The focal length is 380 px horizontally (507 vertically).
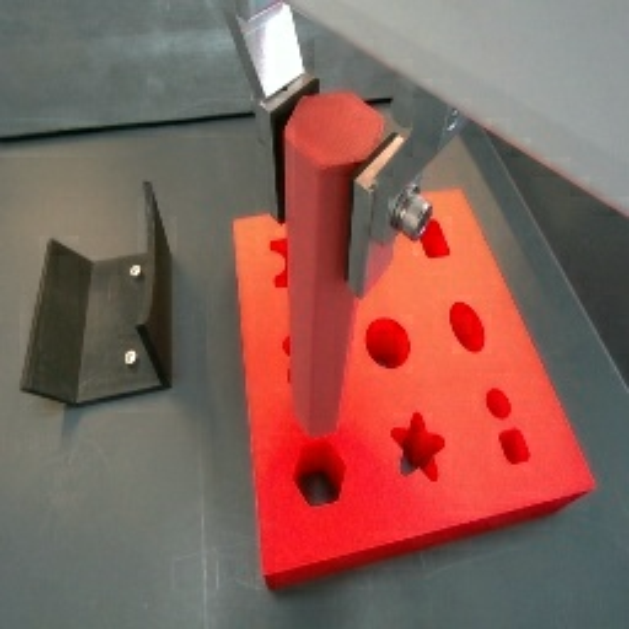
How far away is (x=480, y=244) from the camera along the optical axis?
35.3 cm

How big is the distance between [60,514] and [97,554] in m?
0.039

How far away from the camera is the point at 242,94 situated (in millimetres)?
502

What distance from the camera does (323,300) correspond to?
15.2 centimetres

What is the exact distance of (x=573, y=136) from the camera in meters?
0.062

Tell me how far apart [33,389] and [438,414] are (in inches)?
12.19

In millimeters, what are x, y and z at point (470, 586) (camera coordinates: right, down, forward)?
(118, 148, 275)

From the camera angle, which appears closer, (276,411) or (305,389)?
(305,389)

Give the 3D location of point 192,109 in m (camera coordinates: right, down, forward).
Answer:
(-0.149, -0.200, 0.496)

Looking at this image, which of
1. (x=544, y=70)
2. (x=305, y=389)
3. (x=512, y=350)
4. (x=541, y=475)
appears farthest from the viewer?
(x=512, y=350)

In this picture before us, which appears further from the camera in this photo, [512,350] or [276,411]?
[512,350]

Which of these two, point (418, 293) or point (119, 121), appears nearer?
point (418, 293)

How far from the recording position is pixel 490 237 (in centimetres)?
42.9

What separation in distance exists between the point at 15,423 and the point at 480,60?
38.3cm

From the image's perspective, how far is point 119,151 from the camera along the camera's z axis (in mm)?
469

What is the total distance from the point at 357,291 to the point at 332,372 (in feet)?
0.196

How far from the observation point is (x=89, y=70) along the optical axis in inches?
18.43

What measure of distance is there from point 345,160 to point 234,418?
9.60 inches

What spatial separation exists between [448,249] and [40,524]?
0.372 m

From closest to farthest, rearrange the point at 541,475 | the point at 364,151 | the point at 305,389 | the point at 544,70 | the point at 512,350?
the point at 544,70 < the point at 364,151 < the point at 305,389 < the point at 541,475 < the point at 512,350

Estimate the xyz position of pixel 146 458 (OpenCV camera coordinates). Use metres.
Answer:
(-0.130, 0.087, 0.307)

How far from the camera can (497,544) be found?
0.288m

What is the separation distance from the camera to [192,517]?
289 mm
